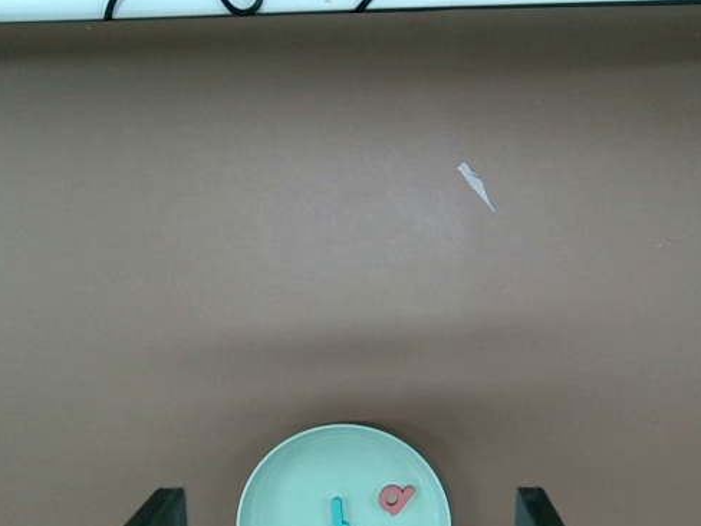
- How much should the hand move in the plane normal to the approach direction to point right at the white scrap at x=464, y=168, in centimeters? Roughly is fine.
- right: 8 centimeters, then up: 14 centimeters
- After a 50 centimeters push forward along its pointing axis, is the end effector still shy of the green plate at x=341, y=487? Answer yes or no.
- no
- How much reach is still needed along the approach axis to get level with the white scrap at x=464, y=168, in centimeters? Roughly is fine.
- ~38 centimeters
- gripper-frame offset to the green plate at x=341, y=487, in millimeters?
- left: 35 millimeters, then down: 158 millimeters, then forward: 351 millimeters
